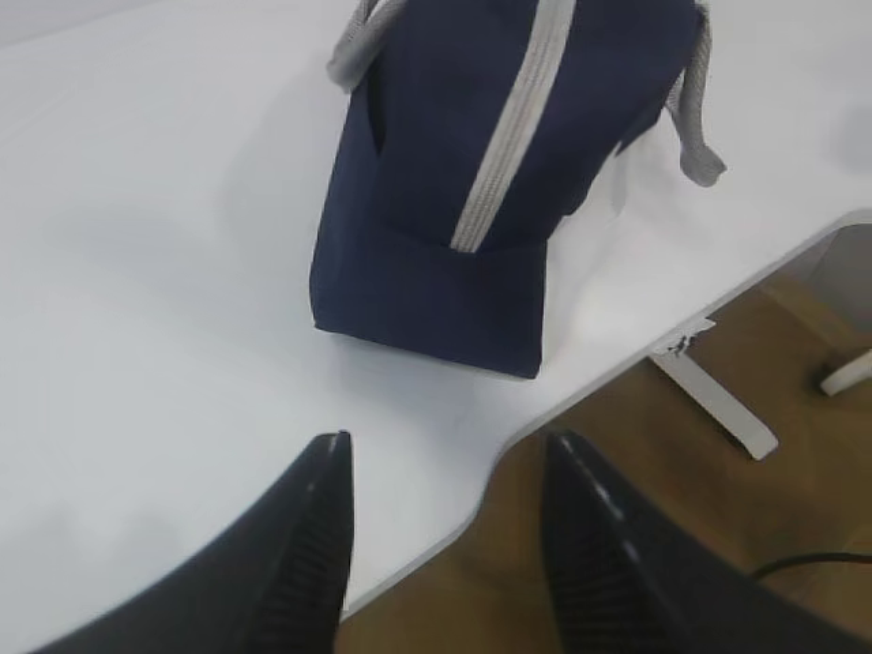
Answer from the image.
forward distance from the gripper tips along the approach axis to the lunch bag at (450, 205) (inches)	8.1
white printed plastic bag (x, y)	No white printed plastic bag visible.
